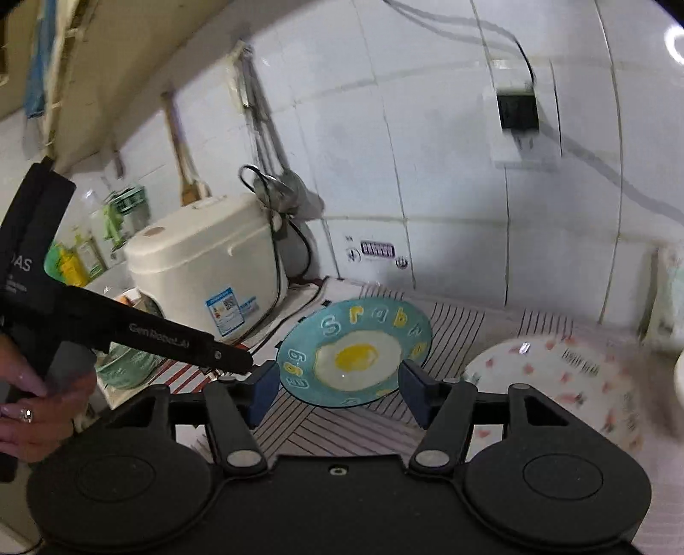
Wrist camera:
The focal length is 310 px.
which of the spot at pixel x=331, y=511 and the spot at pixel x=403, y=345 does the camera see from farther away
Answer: the spot at pixel x=403, y=345
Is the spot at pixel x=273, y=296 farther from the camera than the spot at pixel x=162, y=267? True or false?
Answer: true
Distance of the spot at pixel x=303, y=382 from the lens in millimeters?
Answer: about 378 mm
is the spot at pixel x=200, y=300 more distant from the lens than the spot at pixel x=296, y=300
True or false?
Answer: false
